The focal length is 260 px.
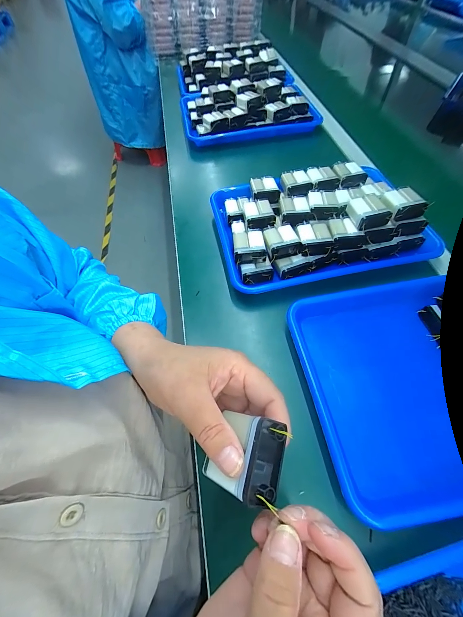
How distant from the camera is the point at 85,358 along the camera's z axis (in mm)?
203

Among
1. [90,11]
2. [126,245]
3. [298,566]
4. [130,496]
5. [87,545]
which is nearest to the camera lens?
[298,566]

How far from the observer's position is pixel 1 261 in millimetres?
181

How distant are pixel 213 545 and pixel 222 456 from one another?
165 millimetres

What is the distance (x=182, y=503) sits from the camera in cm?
27.8

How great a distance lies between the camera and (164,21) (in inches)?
39.16

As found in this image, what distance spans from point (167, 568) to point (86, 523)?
0.13 meters

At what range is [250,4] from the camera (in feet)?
3.15

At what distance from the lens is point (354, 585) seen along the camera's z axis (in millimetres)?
131

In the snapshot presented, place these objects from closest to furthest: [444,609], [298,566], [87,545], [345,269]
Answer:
[298,566]
[87,545]
[444,609]
[345,269]

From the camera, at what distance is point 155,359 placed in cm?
20.3

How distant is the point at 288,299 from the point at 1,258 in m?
0.33

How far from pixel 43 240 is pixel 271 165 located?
0.60m

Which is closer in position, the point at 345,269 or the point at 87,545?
the point at 87,545

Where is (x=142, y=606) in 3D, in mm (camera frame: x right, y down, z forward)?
(-65, 220, 194)

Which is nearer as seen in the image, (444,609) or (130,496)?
(130,496)

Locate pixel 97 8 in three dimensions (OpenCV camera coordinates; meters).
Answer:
(-0.723, -1.618, 1.423)

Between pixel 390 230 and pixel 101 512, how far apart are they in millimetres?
475

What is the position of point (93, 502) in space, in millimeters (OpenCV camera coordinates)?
(-87, 123, 167)

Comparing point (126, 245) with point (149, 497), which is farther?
point (126, 245)

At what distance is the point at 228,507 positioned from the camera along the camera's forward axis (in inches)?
10.53

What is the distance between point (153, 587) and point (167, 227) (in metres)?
2.10

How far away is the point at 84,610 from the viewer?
14.7cm
